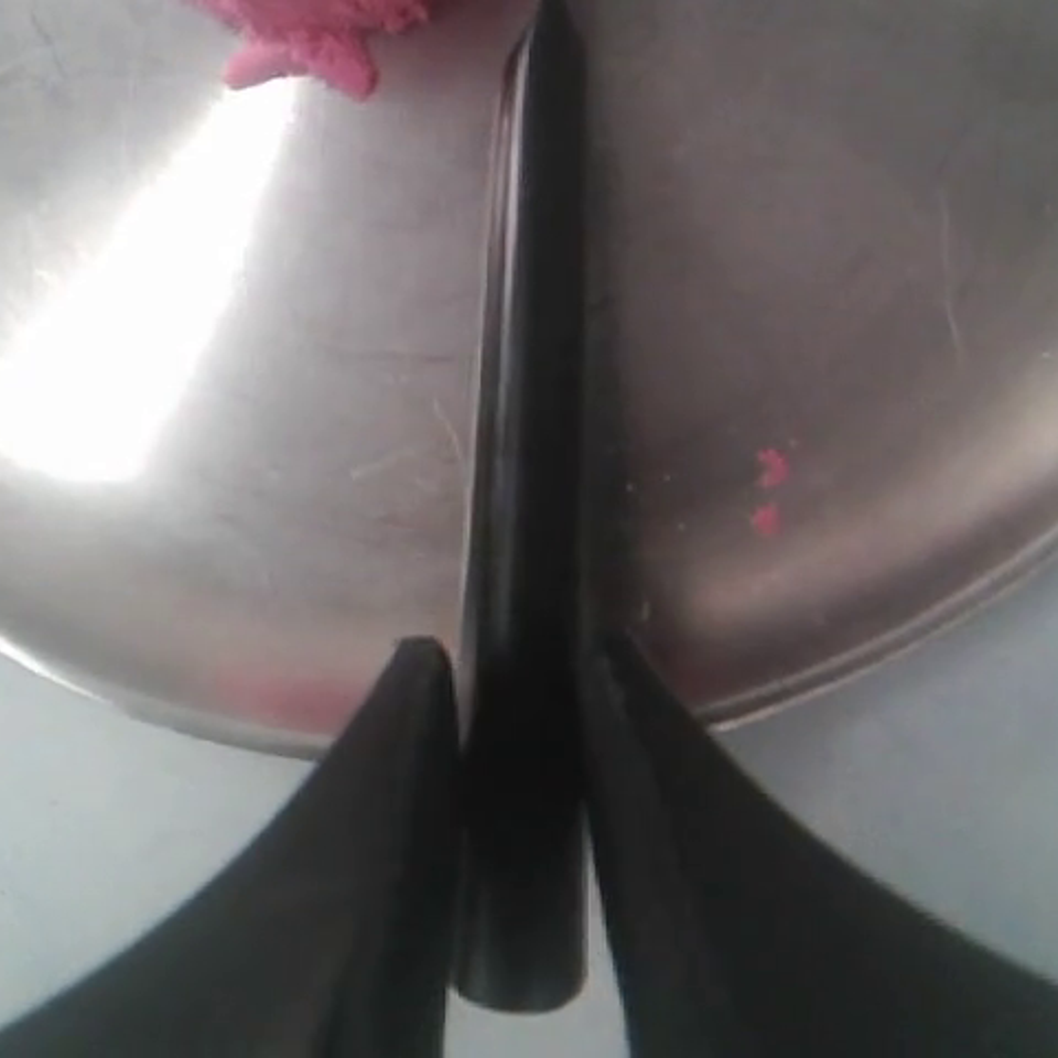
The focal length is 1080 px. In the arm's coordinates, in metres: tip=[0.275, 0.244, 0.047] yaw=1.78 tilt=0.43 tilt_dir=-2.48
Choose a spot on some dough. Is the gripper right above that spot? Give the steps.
Dough: pixel (307, 34)
Where the gripper would land: (486, 772)
Offset right in the image ≈ -0.030 m
Offset up in the image ≈ 0.093 m
Image right, in the arm's axes = (cos(yaw), sin(yaw)) = (cos(1.78), sin(1.78)) = (-0.208, 0.978)
Image up, in the arm's axes = (-sin(yaw), cos(yaw)) = (-0.978, -0.208)
Move = offset right × image right + offset up × image up = -0.030 × (-0.208, 0.978) + 0.093 × (-0.978, -0.208) = (-0.085, -0.049) m
Target = tip + move = (0.275, 0.244) + (-0.085, -0.049) = (0.190, 0.195) m
Length of the move = √((-0.085)² + (-0.049)²) = 0.098 m
Lined up (within 0.02 m)? 0.098 ≥ 0.02, so no
